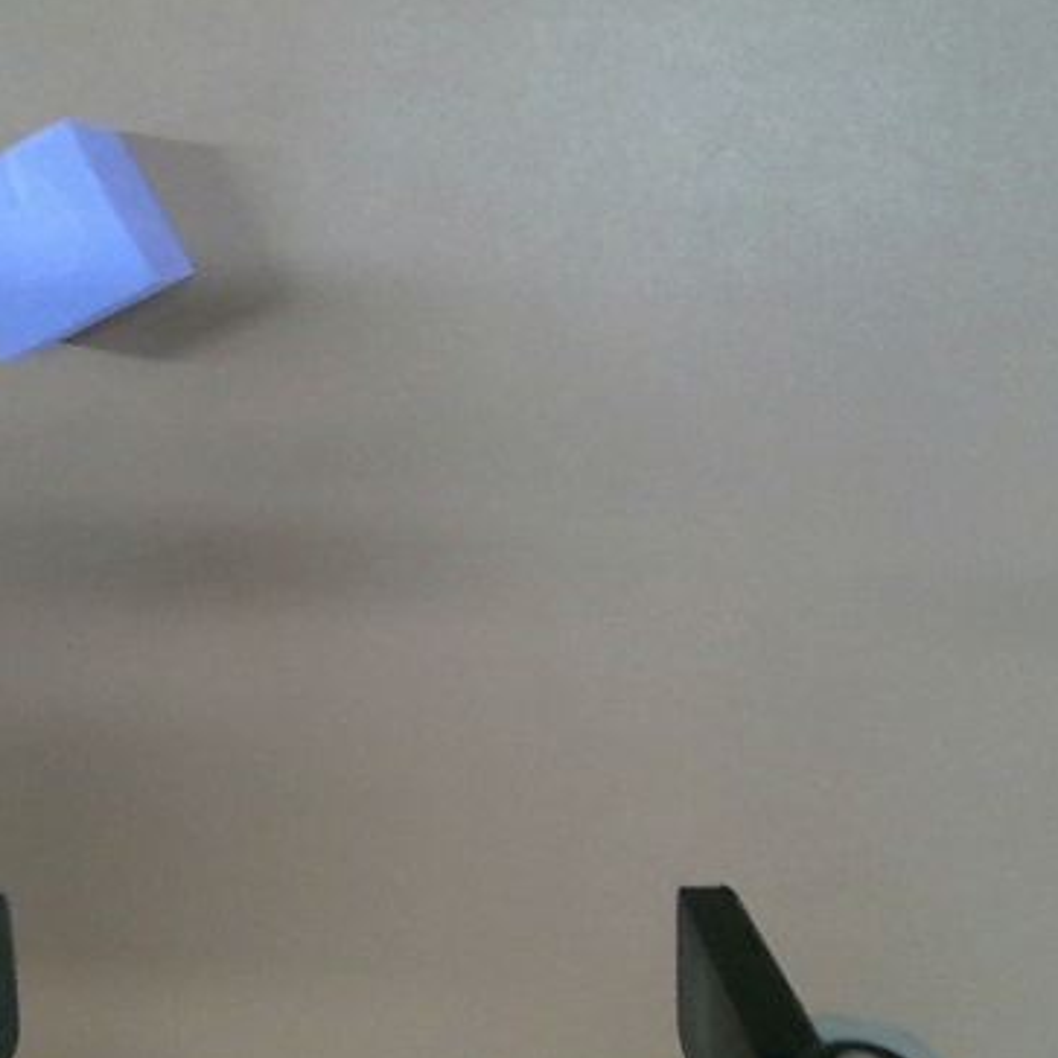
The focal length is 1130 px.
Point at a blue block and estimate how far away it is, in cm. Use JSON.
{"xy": [51, 234], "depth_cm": 36.9}
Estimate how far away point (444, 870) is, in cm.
49.4
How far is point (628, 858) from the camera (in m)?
0.489
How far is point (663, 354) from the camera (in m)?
0.433
